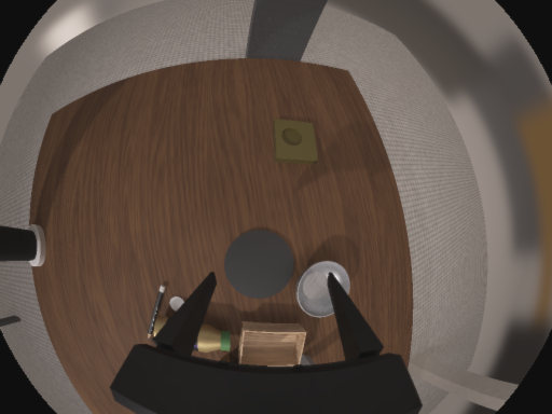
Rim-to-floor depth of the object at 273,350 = 0.030 m
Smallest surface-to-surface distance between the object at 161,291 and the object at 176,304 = 0.013 m
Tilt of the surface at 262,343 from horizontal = 0 degrees
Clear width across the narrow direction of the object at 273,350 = 0.059 m
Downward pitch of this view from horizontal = 74 degrees
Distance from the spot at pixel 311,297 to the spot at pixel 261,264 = 0.094 m
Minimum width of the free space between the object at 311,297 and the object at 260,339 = 0.027 m
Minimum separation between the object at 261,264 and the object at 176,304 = 0.076 m
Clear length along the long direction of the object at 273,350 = 0.086 m
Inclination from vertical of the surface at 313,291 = 90 degrees
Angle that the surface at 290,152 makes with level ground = 1 degree
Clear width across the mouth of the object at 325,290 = 0.081 m
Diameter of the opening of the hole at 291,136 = 0.035 m
